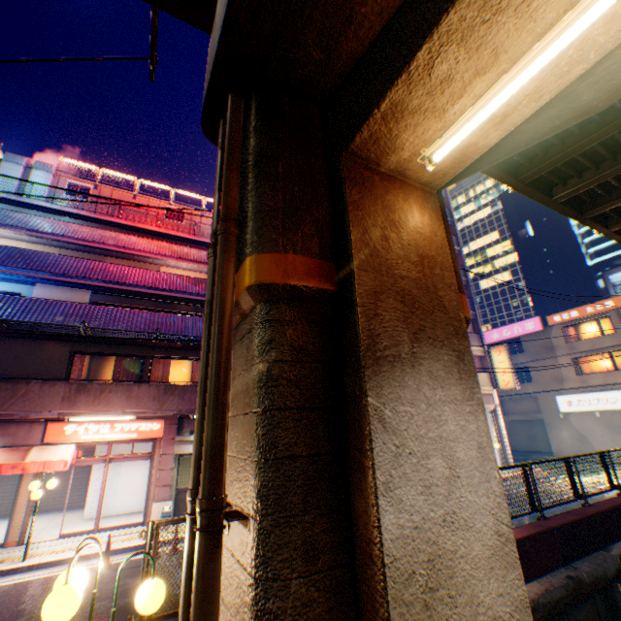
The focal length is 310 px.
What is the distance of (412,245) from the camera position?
142 inches

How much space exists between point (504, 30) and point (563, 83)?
0.93m

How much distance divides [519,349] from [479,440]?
3665cm

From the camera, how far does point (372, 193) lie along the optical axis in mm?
3568

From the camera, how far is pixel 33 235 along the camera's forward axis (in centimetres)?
1622

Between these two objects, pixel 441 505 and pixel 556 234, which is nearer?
pixel 441 505

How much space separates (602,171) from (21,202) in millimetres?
26867

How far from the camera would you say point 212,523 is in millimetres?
2418

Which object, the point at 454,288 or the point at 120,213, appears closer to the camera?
the point at 454,288

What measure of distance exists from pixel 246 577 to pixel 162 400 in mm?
12024

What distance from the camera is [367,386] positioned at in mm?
2648

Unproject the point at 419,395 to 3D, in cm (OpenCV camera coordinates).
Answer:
(102, 79, 289)

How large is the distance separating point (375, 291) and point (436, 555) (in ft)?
7.30

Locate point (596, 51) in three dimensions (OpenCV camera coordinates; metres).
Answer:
(2.47, -2.23, 2.68)

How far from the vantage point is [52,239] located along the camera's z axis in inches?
654

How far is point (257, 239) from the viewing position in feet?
10.5

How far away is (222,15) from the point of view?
3438mm

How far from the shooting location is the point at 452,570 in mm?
2451

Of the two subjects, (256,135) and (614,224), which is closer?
(256,135)

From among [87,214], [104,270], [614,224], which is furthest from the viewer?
[87,214]

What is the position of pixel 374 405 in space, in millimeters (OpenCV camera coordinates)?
(536, 798, 2619)

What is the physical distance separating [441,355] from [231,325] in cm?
215

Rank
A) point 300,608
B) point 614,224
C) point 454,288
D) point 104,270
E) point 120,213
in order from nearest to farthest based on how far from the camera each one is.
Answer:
point 300,608 → point 454,288 → point 614,224 → point 104,270 → point 120,213
